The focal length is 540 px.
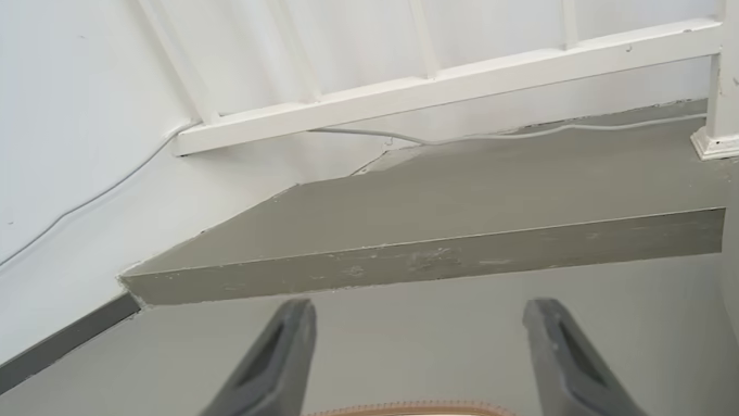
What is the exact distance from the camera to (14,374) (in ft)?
3.04

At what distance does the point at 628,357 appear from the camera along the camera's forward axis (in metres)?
0.58

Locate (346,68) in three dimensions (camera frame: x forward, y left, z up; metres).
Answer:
(1.076, 0.040, 0.268)

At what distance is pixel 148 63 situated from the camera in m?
0.89

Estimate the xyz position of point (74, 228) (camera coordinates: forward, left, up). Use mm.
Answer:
(915, 491, -36)

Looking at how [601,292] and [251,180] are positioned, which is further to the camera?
[251,180]

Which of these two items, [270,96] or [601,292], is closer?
[601,292]

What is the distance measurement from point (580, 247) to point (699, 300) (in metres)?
0.16

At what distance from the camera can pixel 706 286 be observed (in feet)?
2.07

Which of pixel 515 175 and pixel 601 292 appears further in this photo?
pixel 515 175

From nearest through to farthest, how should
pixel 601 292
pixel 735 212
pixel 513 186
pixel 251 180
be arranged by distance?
pixel 735 212 < pixel 601 292 < pixel 513 186 < pixel 251 180

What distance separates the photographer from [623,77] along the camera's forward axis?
940mm

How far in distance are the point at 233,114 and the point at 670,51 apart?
2.279ft

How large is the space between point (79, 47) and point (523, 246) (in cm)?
71.9

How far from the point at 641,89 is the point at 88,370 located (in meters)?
1.08

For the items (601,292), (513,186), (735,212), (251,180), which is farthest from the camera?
(251,180)

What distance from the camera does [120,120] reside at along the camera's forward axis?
0.90m

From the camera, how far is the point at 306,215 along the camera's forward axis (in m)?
0.97

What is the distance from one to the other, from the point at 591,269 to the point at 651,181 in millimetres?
152

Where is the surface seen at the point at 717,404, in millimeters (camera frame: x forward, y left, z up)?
(499, -357, -199)

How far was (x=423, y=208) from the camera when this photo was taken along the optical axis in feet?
2.84

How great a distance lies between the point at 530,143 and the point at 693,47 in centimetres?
30.7

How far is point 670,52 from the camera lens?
688mm
